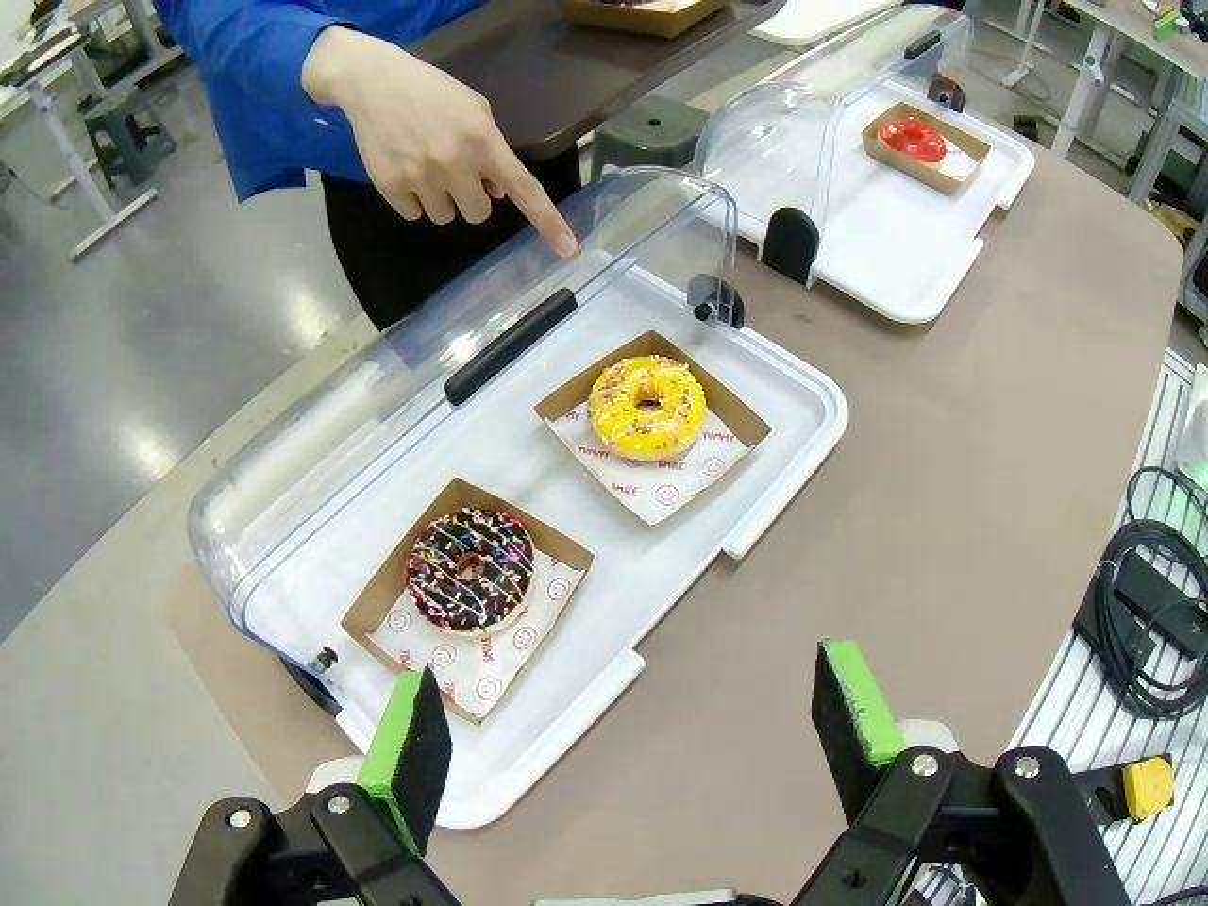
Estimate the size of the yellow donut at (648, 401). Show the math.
Actual span: about 9.0 cm
Edges: (589, 408), (704, 408)
Span in pixels = 704 - 589 = 115 px
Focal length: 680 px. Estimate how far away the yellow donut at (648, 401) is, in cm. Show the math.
Distance from the camera = focal length * actual span / span in pixels = 680 * 9.0 / 115 = 53.2 cm
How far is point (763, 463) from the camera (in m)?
0.533
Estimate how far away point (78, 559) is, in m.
1.506
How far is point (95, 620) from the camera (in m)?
1.406
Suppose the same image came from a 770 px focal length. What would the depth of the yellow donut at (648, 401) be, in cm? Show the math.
Distance from the camera = focal length * actual span / span in pixels = 770 * 9.0 / 115 = 60.3 cm
